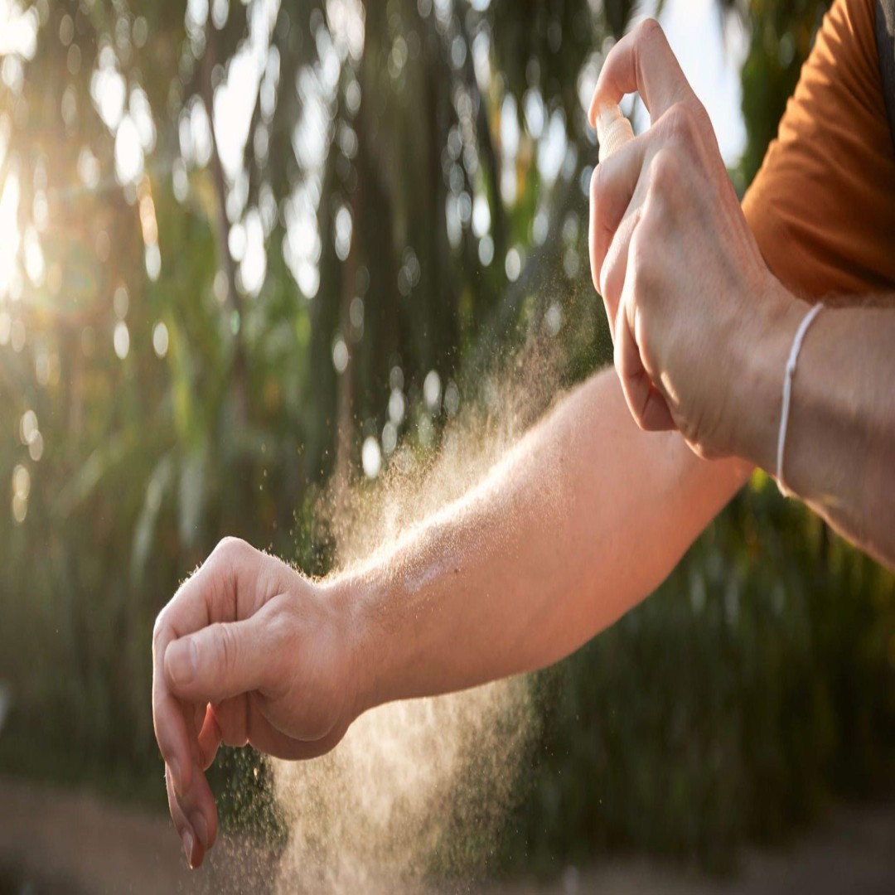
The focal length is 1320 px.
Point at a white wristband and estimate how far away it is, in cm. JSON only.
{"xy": [790, 393], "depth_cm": 43.7}
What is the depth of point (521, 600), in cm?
63.8
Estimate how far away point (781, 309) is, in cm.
44.9
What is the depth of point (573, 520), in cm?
63.7
